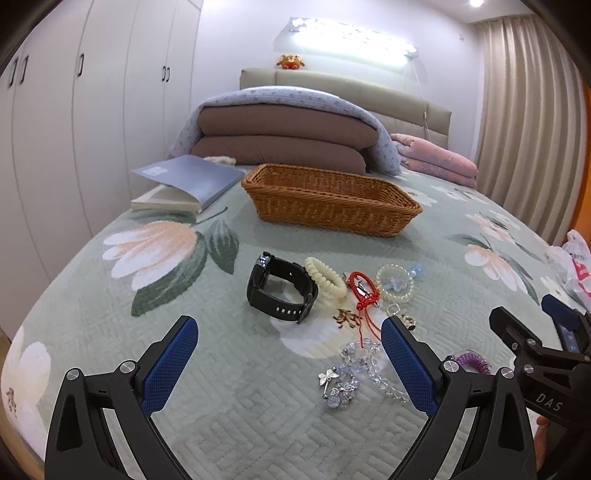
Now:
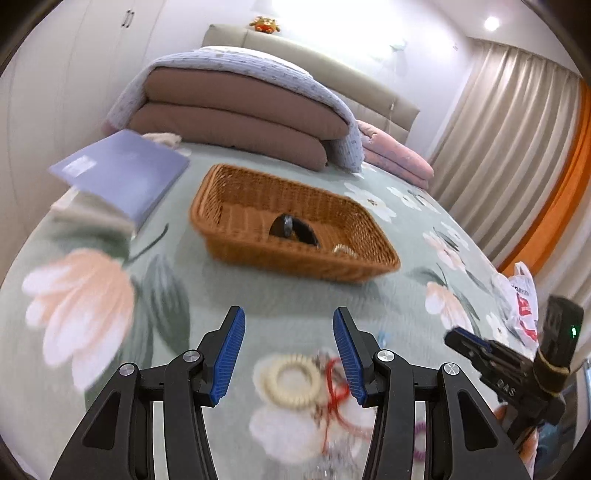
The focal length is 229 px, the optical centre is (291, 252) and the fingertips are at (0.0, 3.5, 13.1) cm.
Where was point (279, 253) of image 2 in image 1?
[309, 199]
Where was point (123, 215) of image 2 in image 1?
[192, 199]
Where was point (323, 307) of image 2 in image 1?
[354, 248]
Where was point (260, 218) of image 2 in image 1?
[300, 189]
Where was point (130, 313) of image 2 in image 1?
[192, 246]
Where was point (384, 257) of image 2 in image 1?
[407, 206]
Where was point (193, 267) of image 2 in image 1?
[246, 226]
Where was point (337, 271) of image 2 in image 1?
[366, 220]
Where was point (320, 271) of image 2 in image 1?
[352, 222]
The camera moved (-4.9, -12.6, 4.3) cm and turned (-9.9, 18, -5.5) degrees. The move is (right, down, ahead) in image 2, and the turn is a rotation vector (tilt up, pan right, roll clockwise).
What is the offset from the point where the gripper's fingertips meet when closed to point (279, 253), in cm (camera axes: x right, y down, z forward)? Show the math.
Same point in image 1: (309, 199)
Lens distortion: small
With the camera's turn undone = (309, 199) rotated by (9.9, -18, 5.5) degrees = (242, 152)
Disparity in y = 152 - 253 = -101 px
Pixels from centre = 152 - 252 = -100 px
Depth = (focal length · move down - pixels from centre · move ahead) / disparity = (229 · (-12.6) - (-100) · 4.3) / (-101) = (-2885.4 - (-430)) / (-101) = -2455.4 / (-101) = 24.3 cm
Right of the camera = (x - centre x) · depth / focal length = (279 - 291) · 24.3 / 229 = -1.3 cm
Down from the camera = (y - centre y) · depth / focal length = (253 - 252) · 24.3 / 229 = 0.1 cm
Offset = (right, down, depth) - fingertips = (-1.3, 0.1, 24.3) - (0.0, 3.5, 13.1) = (-1.3, -3.4, 11.2) cm
Would the fingertips close on that exact spot? no
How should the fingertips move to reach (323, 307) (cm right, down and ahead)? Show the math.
Same point in image 1: (354, 248)
Lens distortion: small
With the camera's turn undone = (354, 248) rotated by (9.9, -18, 5.5) degrees = (283, 211)
Disparity in y = 211 - 307 = -96 px
Pixels from centre = 211 - 252 = -41 px
Depth = (focal length · move down - pixels from centre · move ahead) / disparity = (229 · (-12.6) - (-41) · 4.3) / (-96) = (-2885.4 - (-176.3)) / (-96) = -2709.1 / (-96) = 28.2 cm
Right of the camera ≈ 4.1 cm
Down from the camera ≈ 7.0 cm
Offset = (right, down, depth) - fingertips = (4.1, 7.0, 28.2) - (0.0, 3.5, 13.1) = (4.1, 3.5, 15.1) cm
Would the fingertips close on that exact spot? no
